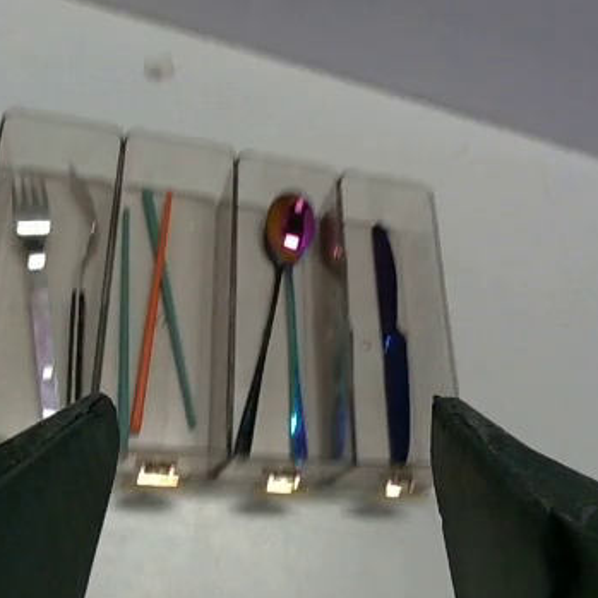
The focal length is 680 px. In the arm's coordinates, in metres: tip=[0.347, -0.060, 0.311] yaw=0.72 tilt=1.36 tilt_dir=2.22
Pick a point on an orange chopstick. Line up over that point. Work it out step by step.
Orange chopstick: at (165, 216)
Going straight down, the gripper lands at: (127, 575)
Error right in the image ≈ -0.004 m
Error up in the image ≈ 0.258 m
Image right, in the arm's axes = (cos(yaw), sin(yaw)) = (cos(0.72), sin(0.72)) = (0.752, 0.659)
Image up, in the arm's axes = (-sin(yaw), cos(yaw)) = (-0.659, 0.752)
Move = error right * image right + error up * image up = -0.004 * (0.752, 0.659) + 0.258 * (-0.659, 0.752) = (-0.173, 0.191) m
Target = tip + move = (0.347, -0.060) + (-0.173, 0.191) = (0.174, 0.131) m
Length of the move = sqrt((-0.173)^2 + 0.191^2) = 0.258 m
Already lined up (within 0.02 m)? 0.258 >= 0.02, so no
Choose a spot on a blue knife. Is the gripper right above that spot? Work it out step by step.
Blue knife: at (394, 345)
Going straight down, the gripper lands at: (127, 575)
Error right in the image ≈ 0.182 m
Error up in the image ≈ 0.179 m
Image right, in the arm's axes = (cos(yaw), sin(yaw)) = (cos(0.72), sin(0.72)) = (0.752, 0.659)
Image up, in the arm's axes = (-sin(yaw), cos(yaw)) = (-0.659, 0.752)
Move = error right * image right + error up * image up = 0.182 * (0.752, 0.659) + 0.179 * (-0.659, 0.752) = (0.019, 0.255) m
Target = tip + move = (0.347, -0.060) + (0.019, 0.255) = (0.366, 0.195) m
Length of the move = sqrt(0.019^2 + 0.255^2) = 0.256 m
Lined up (within 0.02 m)? 0.256 >= 0.02, so no
